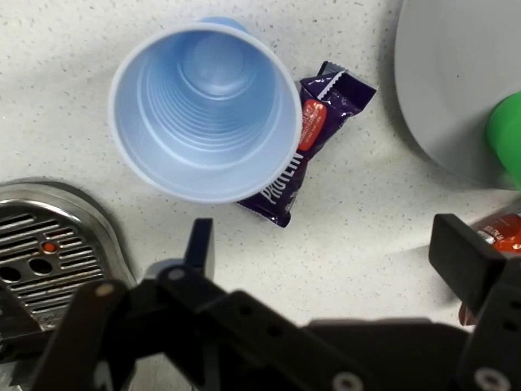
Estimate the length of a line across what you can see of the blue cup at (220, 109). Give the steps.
Actual span ≈ 9.0 cm
Edge pixels: (115, 141), (295, 87)
Span in the image = √((295 − 115)² + (141 − 87)²) = 188 px
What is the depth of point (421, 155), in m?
0.34
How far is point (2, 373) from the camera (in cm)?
41.1
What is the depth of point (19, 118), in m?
0.32
